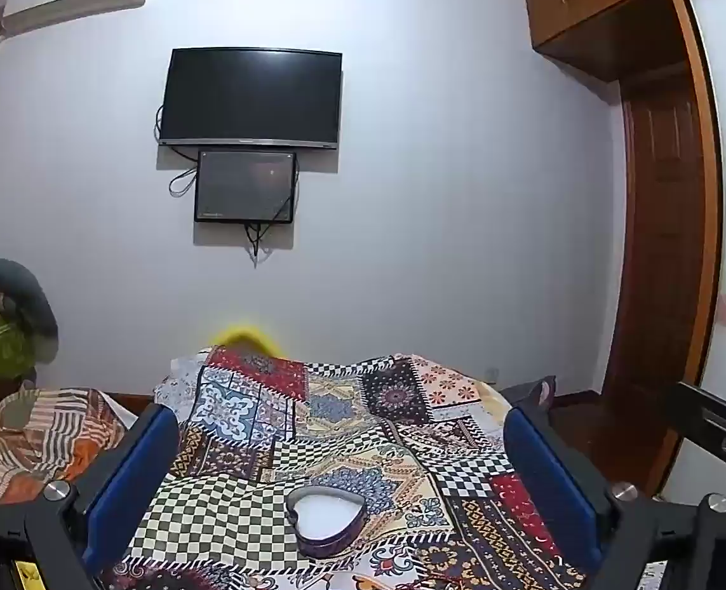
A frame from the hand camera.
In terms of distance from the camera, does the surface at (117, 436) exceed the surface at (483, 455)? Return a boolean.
true
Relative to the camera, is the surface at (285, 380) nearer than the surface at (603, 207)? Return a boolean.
true
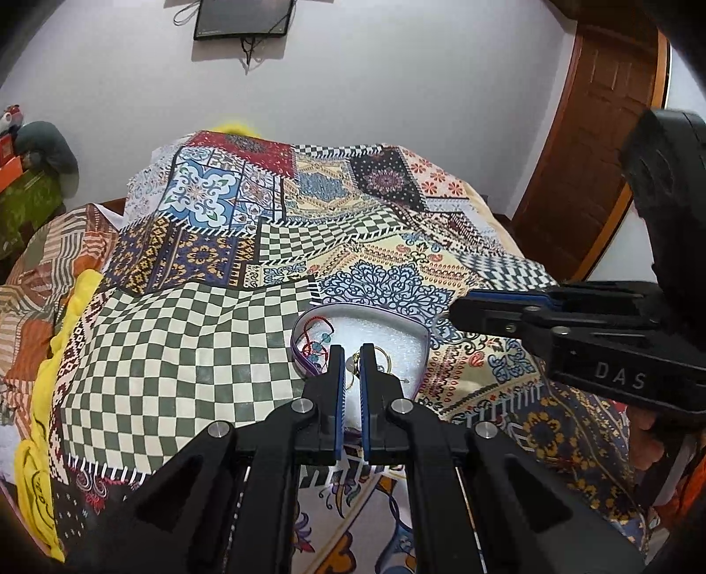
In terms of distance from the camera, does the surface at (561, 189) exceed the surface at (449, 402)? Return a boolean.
true
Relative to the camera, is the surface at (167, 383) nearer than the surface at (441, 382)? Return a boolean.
true
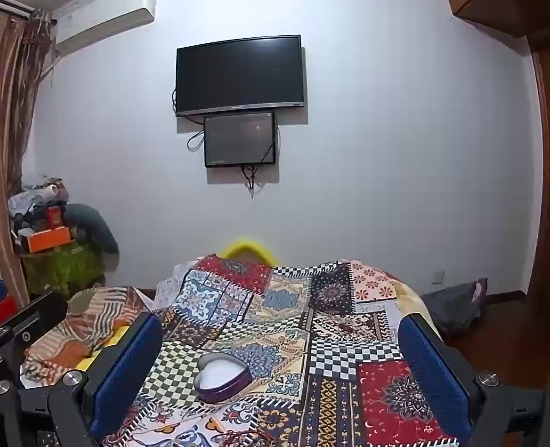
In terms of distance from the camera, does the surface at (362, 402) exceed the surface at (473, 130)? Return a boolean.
false
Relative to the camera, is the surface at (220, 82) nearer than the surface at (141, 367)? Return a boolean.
false
